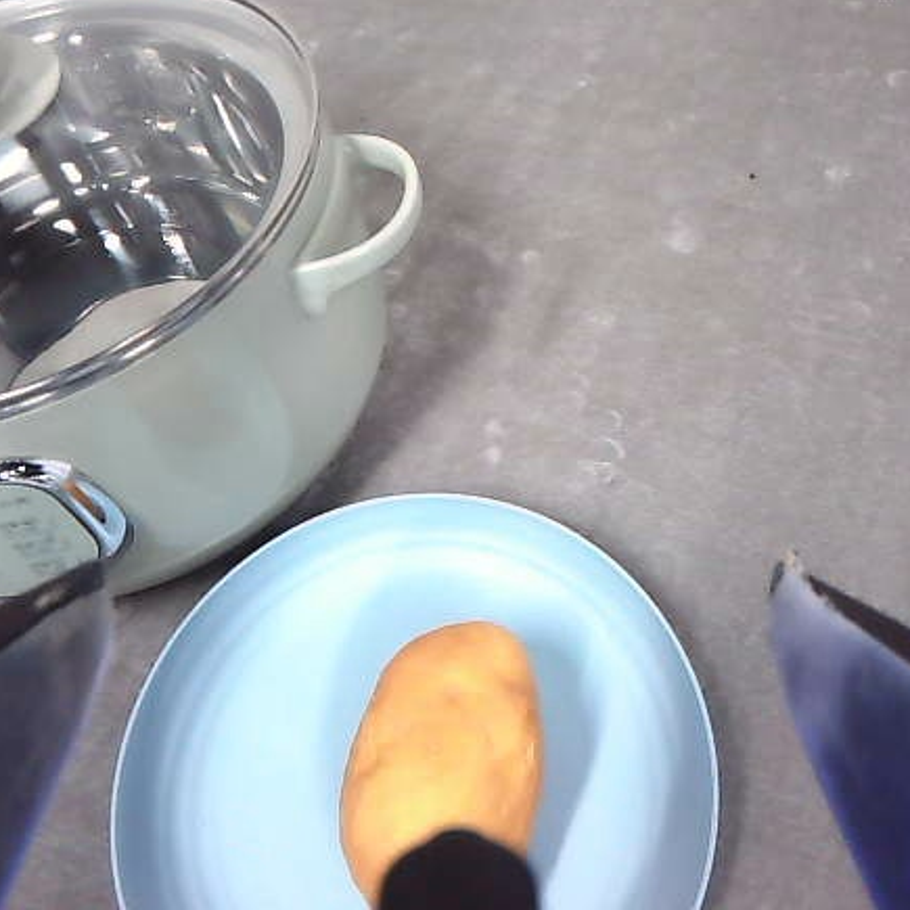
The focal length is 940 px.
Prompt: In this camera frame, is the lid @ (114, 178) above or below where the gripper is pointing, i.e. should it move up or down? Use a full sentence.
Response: In the gripper's camera frame, the direction toward the lid @ (114, 178) is up.

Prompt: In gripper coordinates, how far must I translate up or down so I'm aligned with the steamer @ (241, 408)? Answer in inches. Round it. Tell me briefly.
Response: Move the gripper 2 in down.

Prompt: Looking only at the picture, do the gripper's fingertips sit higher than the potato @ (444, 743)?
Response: Yes.

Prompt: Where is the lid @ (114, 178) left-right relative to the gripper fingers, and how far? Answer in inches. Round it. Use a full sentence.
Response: To line the gripper up with the lid @ (114, 178), it needs to move 6 in left.

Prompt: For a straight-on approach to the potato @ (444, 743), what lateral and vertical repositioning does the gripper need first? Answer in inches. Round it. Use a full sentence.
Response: Before approaching the potato @ (444, 743), the arm must first move 0 in right and 5 in down.

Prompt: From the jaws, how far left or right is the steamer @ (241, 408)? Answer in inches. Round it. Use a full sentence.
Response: The horizontal offset in the image from the tool tip to the steamer @ (241, 408) is 3 in left.

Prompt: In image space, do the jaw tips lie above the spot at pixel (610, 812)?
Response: Yes.

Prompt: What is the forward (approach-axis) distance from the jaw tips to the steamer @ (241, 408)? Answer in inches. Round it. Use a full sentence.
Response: Depth-wise, along the approach, the steamer @ (241, 408) lies in front of the fingers by 7 in.

